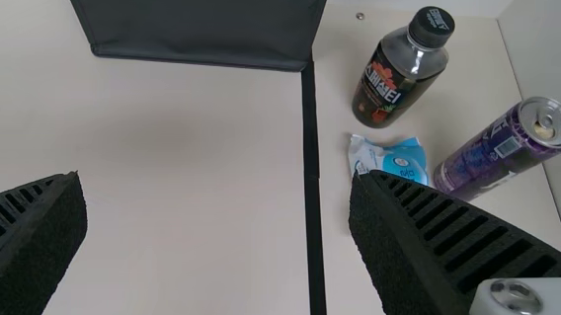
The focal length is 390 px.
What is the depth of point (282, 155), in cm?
48.5
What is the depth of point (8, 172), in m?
0.451
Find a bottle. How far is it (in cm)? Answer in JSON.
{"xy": [400, 69], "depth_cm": 40.9}
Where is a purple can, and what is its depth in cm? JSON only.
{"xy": [500, 149], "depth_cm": 37.6}
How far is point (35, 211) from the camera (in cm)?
9.0
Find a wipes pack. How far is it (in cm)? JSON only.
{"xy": [388, 159], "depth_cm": 43.0}
